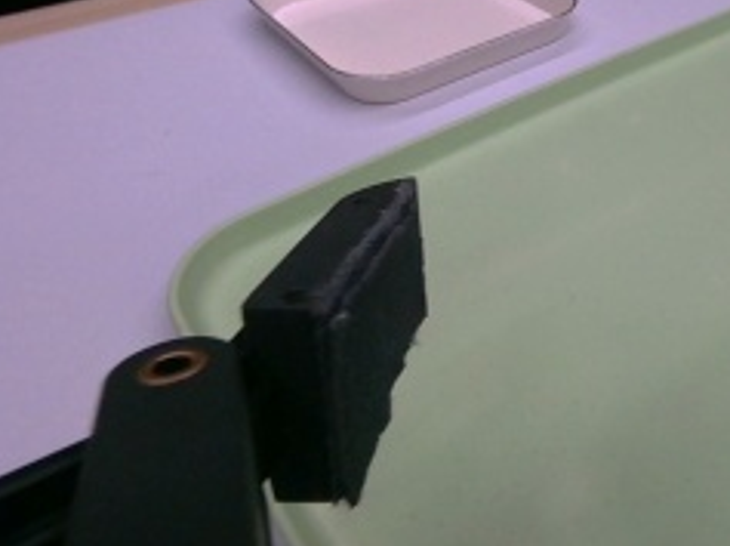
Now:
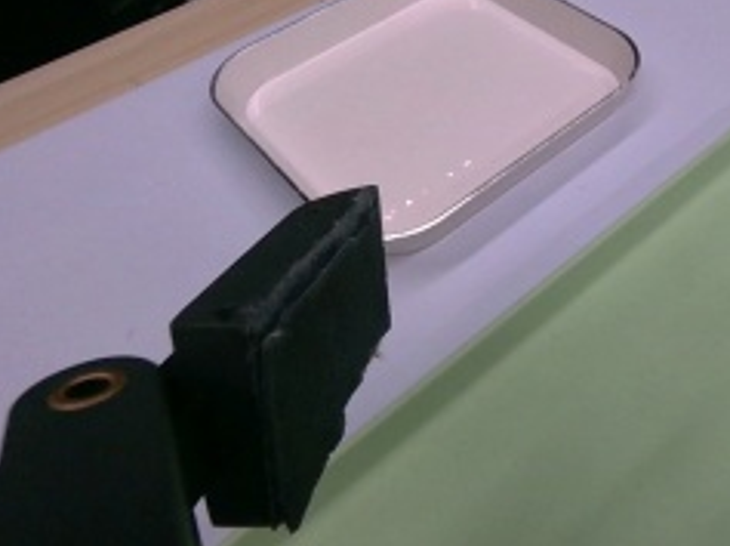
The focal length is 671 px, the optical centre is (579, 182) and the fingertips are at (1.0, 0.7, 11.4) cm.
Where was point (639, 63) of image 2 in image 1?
[576, 4]
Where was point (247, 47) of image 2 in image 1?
out of view
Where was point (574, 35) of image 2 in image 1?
out of view
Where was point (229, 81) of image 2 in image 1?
out of view
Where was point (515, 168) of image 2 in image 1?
[474, 50]
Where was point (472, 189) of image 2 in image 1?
[440, 58]
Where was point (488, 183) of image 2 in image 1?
[451, 57]
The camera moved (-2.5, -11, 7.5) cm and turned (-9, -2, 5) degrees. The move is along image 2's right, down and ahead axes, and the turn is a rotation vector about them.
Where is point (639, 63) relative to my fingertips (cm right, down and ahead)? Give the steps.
In image 1: (576, 4)
Lens distortion: small
Corrected for the turn = (576, 4) rotated by (9, 2, -5) degrees = (579, -115)
Parallax in y = -115 - 63 = -178 px
Pixels from centre = -115 - 182 = -297 px
Depth = (focal length * move down - pixels from centre * move ahead) / parallax = (671 * (-11) - (-297) * 7.5) / (-178) = (-7381 - (-2227.5)) / (-178) = -5153.5 / (-178) = 29.0 cm
Right of the camera = (x - centre x) * depth / focal length = (639 - 579) * 29.0 / 671 = 2.6 cm
Down from the camera = (y - centre y) * depth / focal length = (63 - 182) * 29.0 / 671 = -5.1 cm
Offset = (right, down, depth) - fingertips = (2.6, -5.1, 29.0) - (1.0, 0.7, 11.4) = (1.6, -5.8, 17.6) cm
If I closed now, would that point be between the fingertips? no
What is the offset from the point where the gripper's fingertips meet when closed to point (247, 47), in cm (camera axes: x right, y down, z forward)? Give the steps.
In image 1: out of view, so can't triangulate
Estimated depth: about 31.2 cm
Right of the camera = (x - centre x) * depth / focal length = (247 - 579) * 31.2 / 671 = -15.4 cm
Down from the camera = (y - centre y) * depth / focal length = (47 - 182) * 31.2 / 671 = -6.3 cm
Offset = (right, down, depth) - fingertips = (-15.4, -6.3, 31.2) - (1.0, 0.7, 11.4) = (-16.4, -7.0, 19.8) cm
If I closed now, would that point be between the fingertips? no
